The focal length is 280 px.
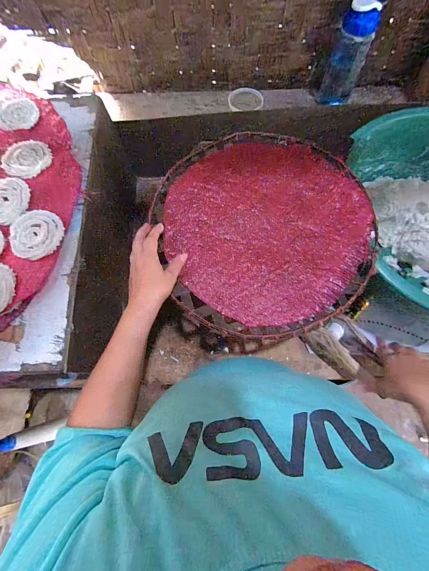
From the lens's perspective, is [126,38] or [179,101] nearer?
[126,38]

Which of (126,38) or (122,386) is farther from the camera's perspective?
(126,38)

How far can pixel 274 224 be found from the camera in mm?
478

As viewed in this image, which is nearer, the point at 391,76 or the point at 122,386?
the point at 122,386

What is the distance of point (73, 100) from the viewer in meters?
0.549

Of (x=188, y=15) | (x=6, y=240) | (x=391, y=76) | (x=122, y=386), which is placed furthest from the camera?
(x=391, y=76)

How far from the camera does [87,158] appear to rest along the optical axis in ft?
1.623

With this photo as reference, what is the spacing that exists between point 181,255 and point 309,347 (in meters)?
0.351

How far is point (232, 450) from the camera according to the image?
249 millimetres

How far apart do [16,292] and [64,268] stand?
74 mm

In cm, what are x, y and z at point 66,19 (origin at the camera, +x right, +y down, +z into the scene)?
(-31.7, -57.1, 59.6)

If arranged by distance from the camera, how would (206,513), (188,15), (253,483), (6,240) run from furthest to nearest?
(188,15) → (6,240) → (253,483) → (206,513)

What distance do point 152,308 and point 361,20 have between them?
0.680m

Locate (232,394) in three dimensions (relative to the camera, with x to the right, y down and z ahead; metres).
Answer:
(0.020, 0.123, 0.312)

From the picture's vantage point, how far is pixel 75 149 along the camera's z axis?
0.499 m

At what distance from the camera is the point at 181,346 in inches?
24.50

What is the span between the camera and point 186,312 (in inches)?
17.07

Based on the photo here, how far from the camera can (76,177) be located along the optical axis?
47.7 centimetres

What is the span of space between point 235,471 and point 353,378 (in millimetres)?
426

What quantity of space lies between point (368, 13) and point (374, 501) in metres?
0.771

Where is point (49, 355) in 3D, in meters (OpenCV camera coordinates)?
(-0.232, 0.098, 0.390)

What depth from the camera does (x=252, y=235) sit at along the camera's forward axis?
47.3cm

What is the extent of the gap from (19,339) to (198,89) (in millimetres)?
721
